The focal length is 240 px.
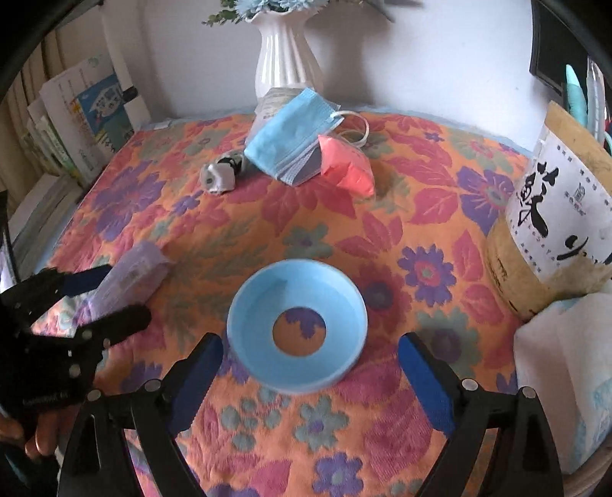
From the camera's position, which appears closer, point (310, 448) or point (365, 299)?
point (310, 448)

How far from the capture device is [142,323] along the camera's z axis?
0.122 m

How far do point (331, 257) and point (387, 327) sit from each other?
5.6cm

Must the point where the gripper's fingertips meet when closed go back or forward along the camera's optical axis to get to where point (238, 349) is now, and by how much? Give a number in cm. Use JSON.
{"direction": "back", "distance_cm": 2.1}

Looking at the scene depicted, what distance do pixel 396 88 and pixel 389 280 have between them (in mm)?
362

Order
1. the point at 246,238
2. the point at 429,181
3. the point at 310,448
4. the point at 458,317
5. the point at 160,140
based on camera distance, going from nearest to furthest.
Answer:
the point at 310,448, the point at 458,317, the point at 246,238, the point at 429,181, the point at 160,140

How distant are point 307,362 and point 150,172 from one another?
0.319 metres

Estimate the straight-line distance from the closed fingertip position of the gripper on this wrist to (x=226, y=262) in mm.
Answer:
75

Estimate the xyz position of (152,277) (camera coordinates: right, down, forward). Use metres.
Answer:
(-0.109, 0.004, 0.137)

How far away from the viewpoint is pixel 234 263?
0.153 m

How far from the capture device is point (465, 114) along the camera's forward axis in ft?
0.919

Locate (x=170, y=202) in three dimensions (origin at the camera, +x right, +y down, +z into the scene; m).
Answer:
(-0.141, -0.071, 0.204)

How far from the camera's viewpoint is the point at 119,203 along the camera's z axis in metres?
0.223

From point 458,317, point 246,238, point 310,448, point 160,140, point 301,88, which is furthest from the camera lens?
point 160,140

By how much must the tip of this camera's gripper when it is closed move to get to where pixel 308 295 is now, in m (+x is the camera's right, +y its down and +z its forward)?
(-0.001, -0.023, 0.000)

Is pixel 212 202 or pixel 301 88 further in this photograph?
pixel 301 88

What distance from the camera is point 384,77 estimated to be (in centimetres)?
27.7

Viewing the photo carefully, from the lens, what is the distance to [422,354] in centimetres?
8.4

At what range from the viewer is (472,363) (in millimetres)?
101

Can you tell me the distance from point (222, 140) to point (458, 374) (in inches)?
13.73

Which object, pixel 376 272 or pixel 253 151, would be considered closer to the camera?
pixel 376 272

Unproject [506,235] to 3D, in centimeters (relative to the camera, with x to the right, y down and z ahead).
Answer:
(12.5, -2.2, 11.0)

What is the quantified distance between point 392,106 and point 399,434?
17.47 inches

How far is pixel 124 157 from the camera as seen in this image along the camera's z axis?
0.295 m

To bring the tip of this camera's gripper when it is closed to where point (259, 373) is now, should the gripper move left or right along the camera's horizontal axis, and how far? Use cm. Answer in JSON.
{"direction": "left", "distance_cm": 2.5}

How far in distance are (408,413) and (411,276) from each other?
8.0cm

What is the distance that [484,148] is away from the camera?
0.223 meters
